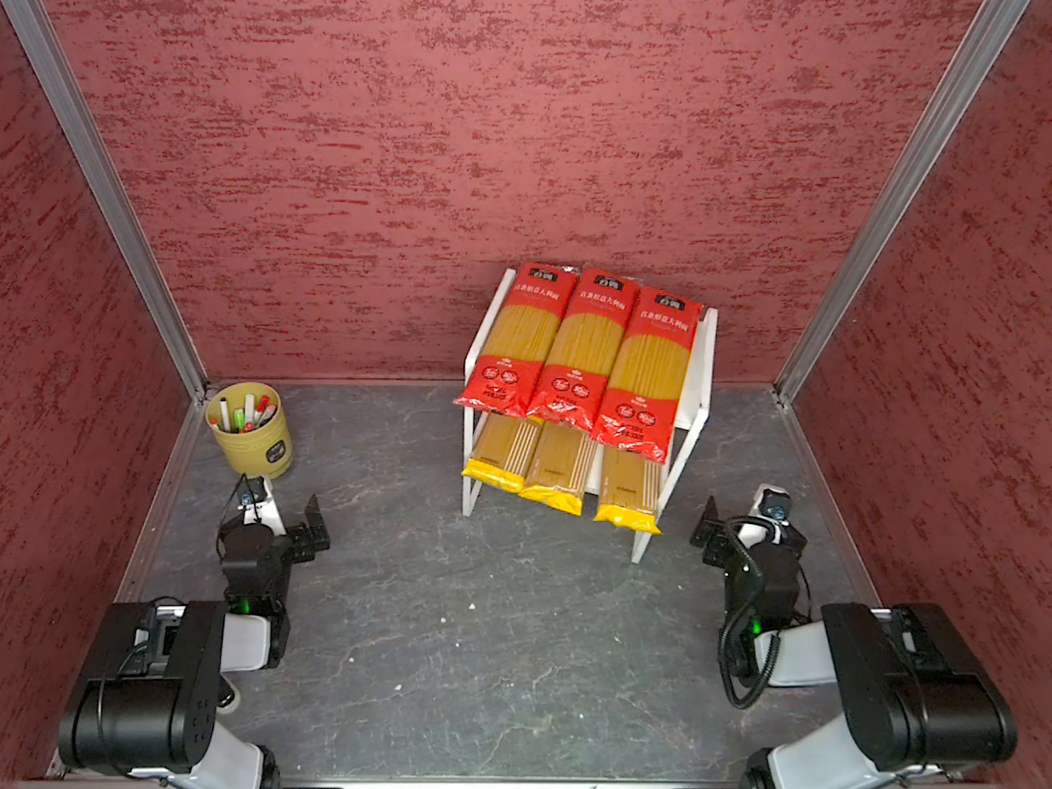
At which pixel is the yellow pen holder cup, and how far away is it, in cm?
(248, 423), 102.8 cm
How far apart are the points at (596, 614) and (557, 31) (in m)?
0.797
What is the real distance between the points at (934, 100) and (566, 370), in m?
0.658
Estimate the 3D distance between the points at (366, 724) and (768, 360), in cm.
99.7
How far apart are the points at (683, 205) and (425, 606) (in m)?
0.736
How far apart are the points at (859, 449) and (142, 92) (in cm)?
124.5
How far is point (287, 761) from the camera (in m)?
0.803
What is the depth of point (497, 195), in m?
0.948
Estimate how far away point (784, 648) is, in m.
0.644
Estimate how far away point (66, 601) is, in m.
0.868
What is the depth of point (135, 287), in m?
1.054
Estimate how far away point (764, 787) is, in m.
0.672
